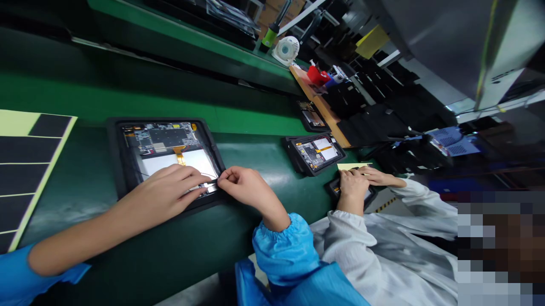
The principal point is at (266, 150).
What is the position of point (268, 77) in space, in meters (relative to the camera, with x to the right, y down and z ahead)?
(0.013, -0.595, 0.818)

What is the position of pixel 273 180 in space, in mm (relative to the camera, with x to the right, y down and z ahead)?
(18, 105, 352)

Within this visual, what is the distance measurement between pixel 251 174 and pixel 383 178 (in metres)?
0.532

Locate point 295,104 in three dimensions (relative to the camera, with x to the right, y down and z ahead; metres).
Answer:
(0.139, -0.287, 0.625)

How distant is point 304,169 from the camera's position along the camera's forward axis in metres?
0.391

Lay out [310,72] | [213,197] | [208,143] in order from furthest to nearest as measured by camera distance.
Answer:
[310,72] > [208,143] > [213,197]

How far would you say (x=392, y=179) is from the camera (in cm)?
51.6

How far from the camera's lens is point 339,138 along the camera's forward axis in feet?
1.990

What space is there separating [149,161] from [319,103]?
73.2 cm

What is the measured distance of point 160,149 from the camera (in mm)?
242

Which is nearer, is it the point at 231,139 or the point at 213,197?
the point at 213,197

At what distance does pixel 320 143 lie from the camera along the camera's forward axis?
1.537 feet

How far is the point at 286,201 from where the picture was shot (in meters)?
0.344

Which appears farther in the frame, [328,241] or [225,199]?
[328,241]

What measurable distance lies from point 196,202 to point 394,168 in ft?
3.015

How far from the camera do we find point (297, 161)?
39.8 centimetres

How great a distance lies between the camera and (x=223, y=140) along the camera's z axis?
336mm

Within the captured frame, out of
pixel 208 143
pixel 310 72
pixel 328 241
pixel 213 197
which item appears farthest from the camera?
pixel 310 72

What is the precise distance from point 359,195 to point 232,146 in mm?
421

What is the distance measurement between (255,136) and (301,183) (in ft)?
0.771

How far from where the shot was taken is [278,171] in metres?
0.375

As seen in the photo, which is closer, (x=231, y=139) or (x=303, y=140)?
(x=231, y=139)

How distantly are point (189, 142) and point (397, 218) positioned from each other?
778mm
